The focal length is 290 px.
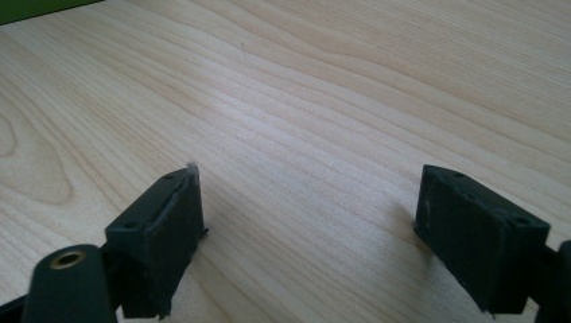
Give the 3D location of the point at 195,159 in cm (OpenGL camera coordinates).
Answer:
(-4.5, 0.1, -14.9)

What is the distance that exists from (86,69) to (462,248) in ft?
0.698

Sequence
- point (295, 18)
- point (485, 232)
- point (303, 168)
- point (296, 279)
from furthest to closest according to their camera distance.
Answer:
point (295, 18)
point (303, 168)
point (296, 279)
point (485, 232)

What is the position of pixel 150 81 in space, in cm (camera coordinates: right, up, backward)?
(-8.0, 4.7, -17.3)

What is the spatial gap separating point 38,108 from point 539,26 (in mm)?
316

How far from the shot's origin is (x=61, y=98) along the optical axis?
168 millimetres

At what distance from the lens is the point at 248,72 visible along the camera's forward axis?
0.176 metres

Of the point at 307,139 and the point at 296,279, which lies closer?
the point at 296,279

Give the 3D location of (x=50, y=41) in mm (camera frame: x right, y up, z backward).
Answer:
(-154, 79, -191)

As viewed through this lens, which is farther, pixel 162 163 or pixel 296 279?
pixel 162 163

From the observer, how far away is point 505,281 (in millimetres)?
67

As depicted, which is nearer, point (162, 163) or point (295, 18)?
point (162, 163)

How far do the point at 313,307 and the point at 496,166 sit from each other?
0.113 meters

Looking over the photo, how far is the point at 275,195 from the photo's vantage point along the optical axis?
0.139m

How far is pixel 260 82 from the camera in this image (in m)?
0.172

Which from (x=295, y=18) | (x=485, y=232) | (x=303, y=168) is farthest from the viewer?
(x=295, y=18)

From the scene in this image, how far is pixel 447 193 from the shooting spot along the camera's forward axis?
8.4 cm

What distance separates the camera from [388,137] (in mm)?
153

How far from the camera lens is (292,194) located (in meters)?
0.139

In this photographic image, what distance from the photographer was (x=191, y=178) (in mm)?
91

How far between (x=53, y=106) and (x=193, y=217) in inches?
5.33

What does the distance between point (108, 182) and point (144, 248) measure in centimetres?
9.8

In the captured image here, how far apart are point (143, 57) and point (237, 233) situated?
0.426 ft
